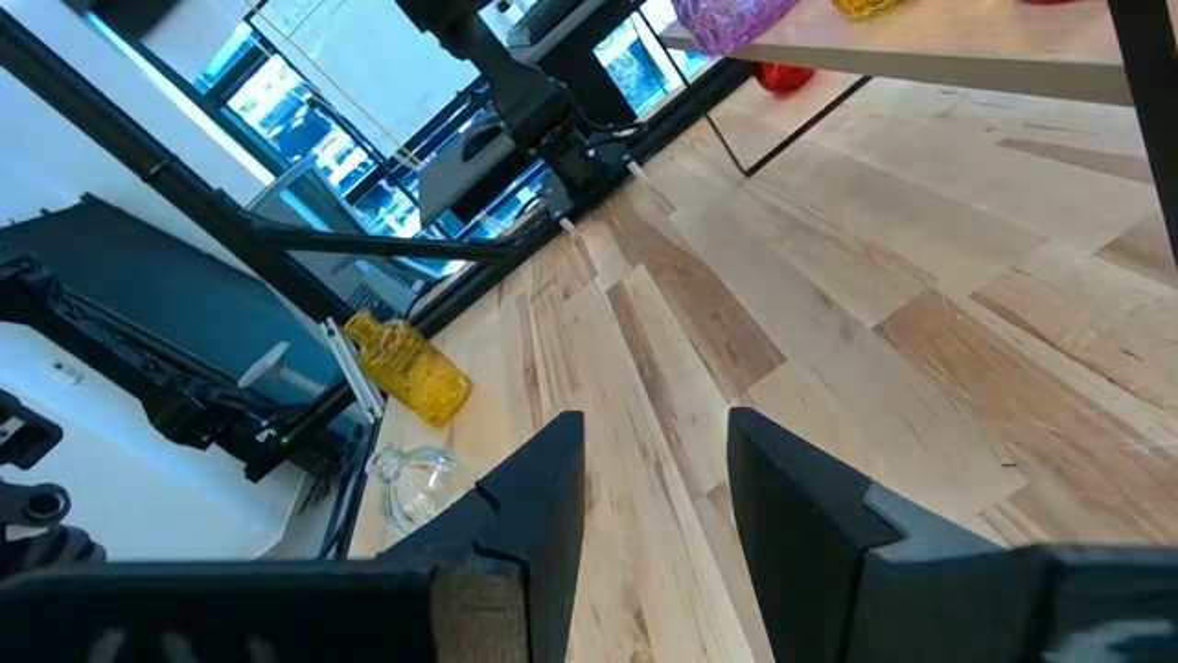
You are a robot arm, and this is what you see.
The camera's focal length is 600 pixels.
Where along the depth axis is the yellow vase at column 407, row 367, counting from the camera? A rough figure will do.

57 centimetres

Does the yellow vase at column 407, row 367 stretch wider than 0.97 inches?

yes

